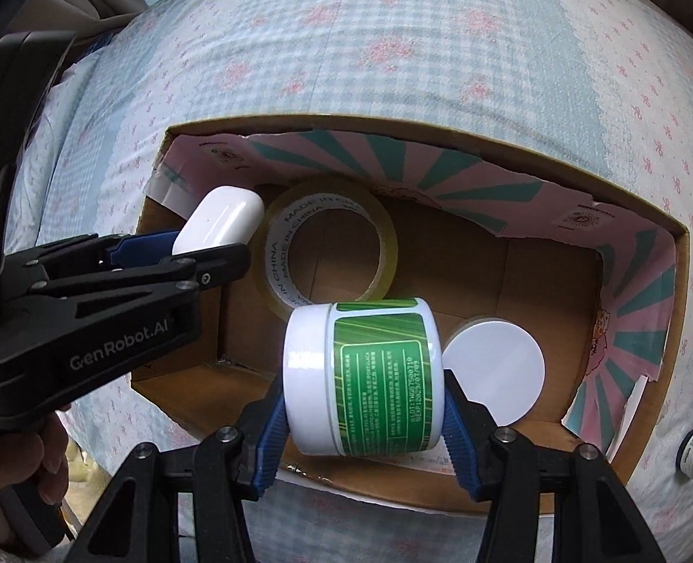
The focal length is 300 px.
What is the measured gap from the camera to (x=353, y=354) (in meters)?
0.097

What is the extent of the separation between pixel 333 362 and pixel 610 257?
0.669 feet

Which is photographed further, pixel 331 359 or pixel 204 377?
pixel 204 377

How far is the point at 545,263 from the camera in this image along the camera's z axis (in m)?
0.179

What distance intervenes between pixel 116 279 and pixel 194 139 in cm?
12.0

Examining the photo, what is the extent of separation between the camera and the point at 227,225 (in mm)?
145

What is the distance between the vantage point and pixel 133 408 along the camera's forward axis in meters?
0.286

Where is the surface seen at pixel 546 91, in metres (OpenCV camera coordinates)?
(0.167, -0.169, 0.175)

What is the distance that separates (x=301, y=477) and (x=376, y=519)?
0.472 ft

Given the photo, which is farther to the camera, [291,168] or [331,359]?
[291,168]

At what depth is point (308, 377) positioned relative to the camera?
3.79 inches

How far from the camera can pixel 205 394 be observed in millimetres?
172

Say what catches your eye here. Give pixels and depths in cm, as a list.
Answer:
- green label (363,375): 9.4 cm
- round white-lidded jar (492,372): 15.3 cm

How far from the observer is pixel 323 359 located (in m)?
0.098

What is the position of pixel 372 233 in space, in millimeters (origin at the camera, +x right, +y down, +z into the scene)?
(18, -34, 212)

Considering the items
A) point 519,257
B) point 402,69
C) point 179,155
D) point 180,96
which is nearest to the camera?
point 179,155

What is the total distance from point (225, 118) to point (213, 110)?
0.179 metres

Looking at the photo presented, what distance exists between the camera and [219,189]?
0.516 ft
